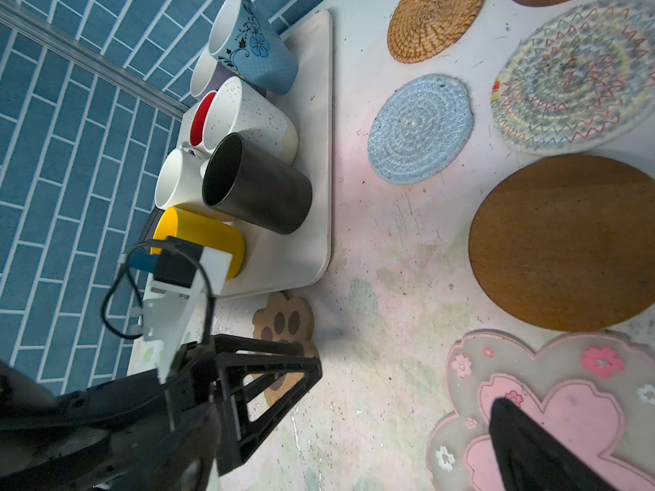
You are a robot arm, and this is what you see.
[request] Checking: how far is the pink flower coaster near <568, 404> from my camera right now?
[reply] 153 millimeters
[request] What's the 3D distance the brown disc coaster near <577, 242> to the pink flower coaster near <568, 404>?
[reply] 94 millimeters
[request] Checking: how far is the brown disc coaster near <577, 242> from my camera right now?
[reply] 162 millimeters
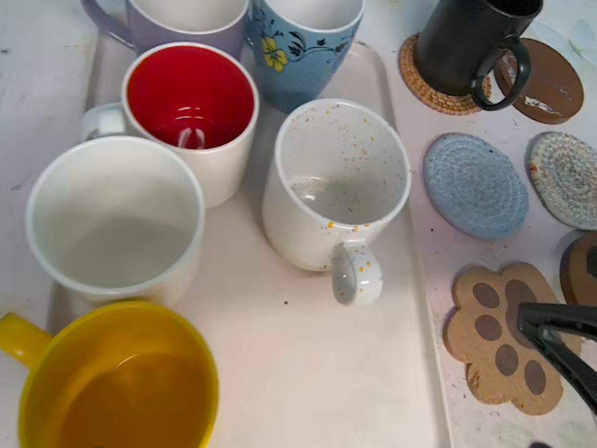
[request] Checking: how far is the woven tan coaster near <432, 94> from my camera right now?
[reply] 433 millimeters
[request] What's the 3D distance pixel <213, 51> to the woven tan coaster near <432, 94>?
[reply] 246 millimeters
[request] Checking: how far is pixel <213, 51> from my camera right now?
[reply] 291 millimeters
